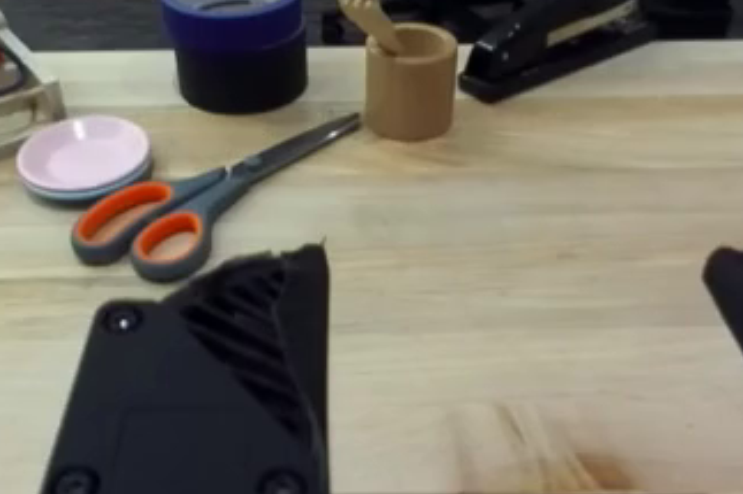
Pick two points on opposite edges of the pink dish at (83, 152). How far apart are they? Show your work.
Actual size ~ 7.9 cm
Edges: (19, 152), (148, 152)
Size in pixels = 148 - 19 = 129 px
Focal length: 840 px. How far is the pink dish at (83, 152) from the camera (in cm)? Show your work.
Distance from the camera = focal length * actual size / size in pixels = 840 * 7.9 / 129 = 51.4 cm
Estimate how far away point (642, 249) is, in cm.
45.9
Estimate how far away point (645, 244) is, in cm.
46.3
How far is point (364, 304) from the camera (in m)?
0.427
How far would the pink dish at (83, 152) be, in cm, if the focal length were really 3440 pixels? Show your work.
Distance from the camera = focal length * actual size / size in pixels = 3440 * 7.9 / 129 = 210.7 cm
